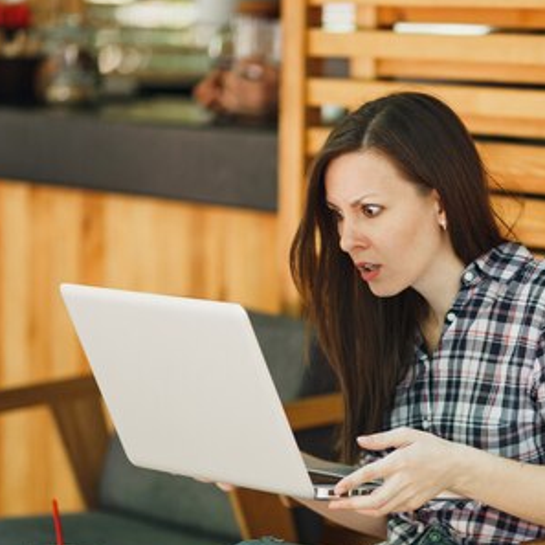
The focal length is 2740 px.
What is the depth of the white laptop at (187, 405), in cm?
335.4
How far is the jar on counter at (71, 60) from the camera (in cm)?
664.4
